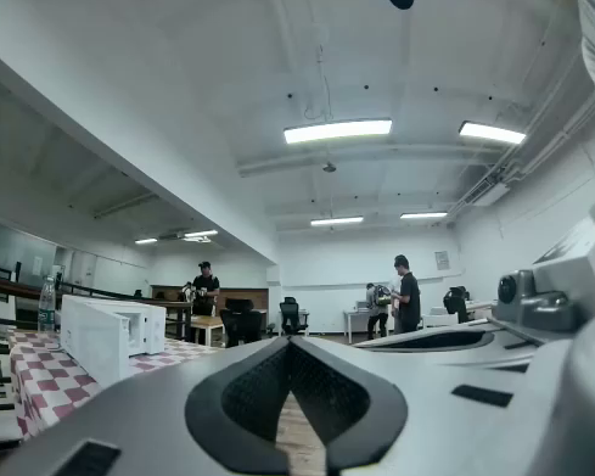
Between the spot at pixel x=253, y=218 and the spot at pixel x=444, y=285, which is nearer the lens? -> The spot at pixel x=253, y=218 is nearer.
The spot at pixel x=237, y=337 is how far from the spot at pixel x=306, y=122? -> It's about 3.14m.
Does the gap between the lens and the spot at pixel x=326, y=387 exceed 0.1m? Answer yes or no. -> no
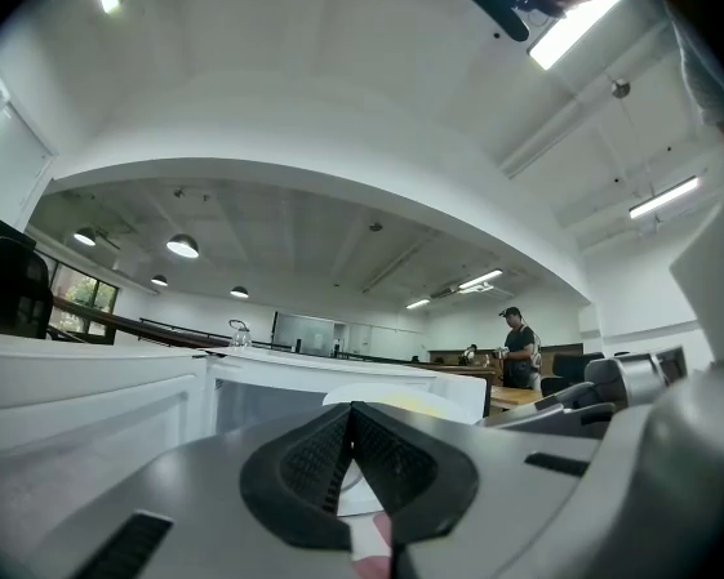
Between the spot at pixel x=409, y=246 and the spot at pixel x=185, y=399, which is nearer the lens? -> The spot at pixel x=185, y=399 is nearer.
The spot at pixel x=185, y=399 is how far from the spot at pixel x=359, y=241? -> It's about 3.67m.
Does the gap between the lens and the spot at pixel x=456, y=156 exceed 1m? Answer yes or no. -> yes
